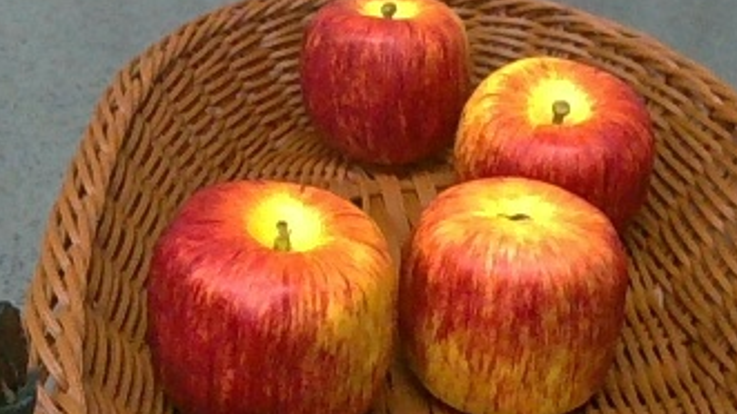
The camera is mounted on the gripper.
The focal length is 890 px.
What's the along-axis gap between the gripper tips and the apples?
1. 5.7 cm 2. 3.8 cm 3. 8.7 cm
3. 8.7 cm

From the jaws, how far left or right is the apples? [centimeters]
Left by 1.5 cm

